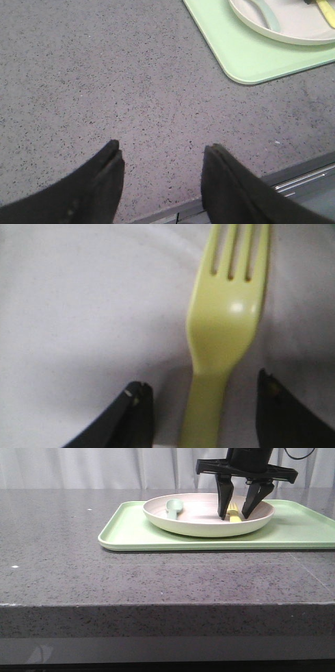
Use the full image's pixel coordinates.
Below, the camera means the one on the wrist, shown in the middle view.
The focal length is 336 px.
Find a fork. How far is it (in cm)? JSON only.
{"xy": [219, 348], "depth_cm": 11.8}
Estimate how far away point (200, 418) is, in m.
0.12
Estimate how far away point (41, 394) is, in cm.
13.3
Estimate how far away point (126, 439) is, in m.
0.08
